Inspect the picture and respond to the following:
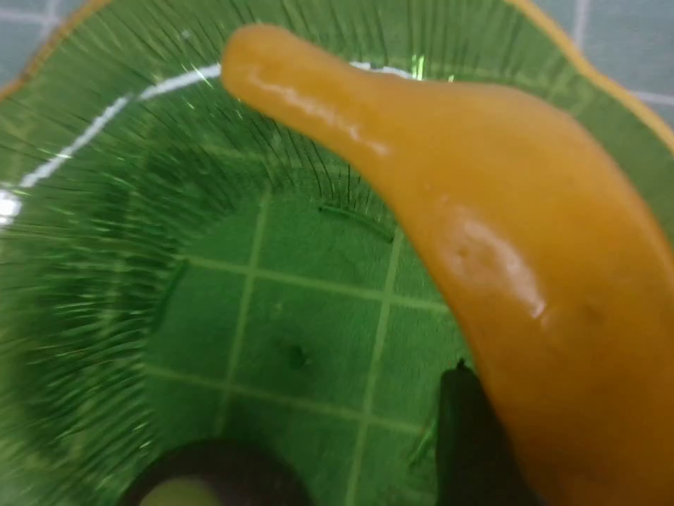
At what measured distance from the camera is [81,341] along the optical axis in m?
0.234

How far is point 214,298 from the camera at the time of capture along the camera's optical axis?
23.5cm

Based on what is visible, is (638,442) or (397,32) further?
(397,32)

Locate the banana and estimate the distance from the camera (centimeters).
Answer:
(523, 246), 7.6 centimeters

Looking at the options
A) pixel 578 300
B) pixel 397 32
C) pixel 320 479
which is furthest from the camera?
pixel 320 479

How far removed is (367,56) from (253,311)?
0.097 metres

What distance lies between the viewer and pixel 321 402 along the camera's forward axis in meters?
0.225

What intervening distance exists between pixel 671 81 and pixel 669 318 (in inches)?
6.94

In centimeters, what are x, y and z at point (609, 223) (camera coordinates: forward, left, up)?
(8.0, -3.4, 0.4)

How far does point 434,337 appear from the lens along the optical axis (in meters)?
0.223

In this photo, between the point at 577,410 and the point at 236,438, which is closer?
the point at 577,410

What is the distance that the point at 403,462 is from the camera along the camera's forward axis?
219 mm

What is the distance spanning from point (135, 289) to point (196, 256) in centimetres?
2.6

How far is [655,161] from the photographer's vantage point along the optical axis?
0.630 ft

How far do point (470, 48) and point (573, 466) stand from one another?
147 millimetres

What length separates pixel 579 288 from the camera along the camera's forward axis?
0.252ft

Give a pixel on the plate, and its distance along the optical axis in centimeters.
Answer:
(66,281), 23.4 centimeters

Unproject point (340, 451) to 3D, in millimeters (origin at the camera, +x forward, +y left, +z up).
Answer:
(222, -1, -69)

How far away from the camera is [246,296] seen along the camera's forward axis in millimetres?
234
